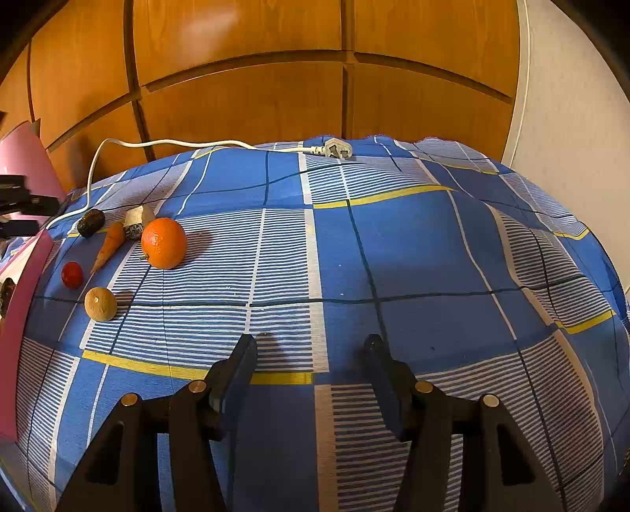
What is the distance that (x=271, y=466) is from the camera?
3.16 inches

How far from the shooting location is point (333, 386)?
10.8 centimetres

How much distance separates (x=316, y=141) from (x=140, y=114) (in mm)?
352

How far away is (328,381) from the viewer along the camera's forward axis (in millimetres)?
110

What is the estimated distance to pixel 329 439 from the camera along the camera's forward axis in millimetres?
89

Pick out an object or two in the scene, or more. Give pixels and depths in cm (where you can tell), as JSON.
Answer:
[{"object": "dark fruit", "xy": [91, 223]}, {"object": "white wall", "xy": [571, 99]}, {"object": "tan round fruit", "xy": [100, 303]}, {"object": "plug", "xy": [335, 149], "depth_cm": 27.8}]

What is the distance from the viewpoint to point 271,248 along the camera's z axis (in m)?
0.179

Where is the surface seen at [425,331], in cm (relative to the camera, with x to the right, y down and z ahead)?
(6.7, 3.3, 12.7)

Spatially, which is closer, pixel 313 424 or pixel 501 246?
pixel 313 424

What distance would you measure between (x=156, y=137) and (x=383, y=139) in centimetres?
42.8

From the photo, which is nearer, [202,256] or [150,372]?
[150,372]

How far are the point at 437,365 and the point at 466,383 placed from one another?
2.1cm

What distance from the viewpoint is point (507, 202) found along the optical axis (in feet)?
0.804

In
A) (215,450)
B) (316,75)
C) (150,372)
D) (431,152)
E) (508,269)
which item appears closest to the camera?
(215,450)

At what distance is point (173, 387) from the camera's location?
104mm

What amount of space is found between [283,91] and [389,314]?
0.387 m

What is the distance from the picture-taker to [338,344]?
125 millimetres

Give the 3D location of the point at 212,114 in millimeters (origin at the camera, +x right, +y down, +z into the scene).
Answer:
(-173, -283, 331)
